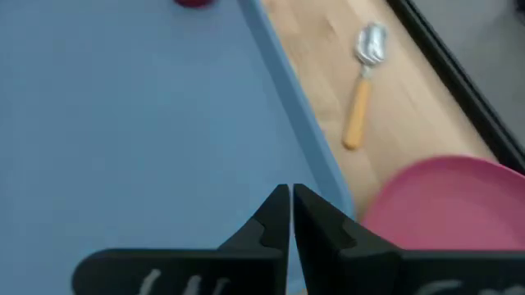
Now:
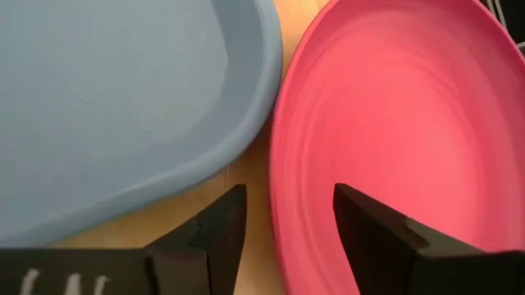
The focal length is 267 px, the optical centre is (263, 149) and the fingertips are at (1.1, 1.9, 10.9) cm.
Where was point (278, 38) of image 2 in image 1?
[351, 199]
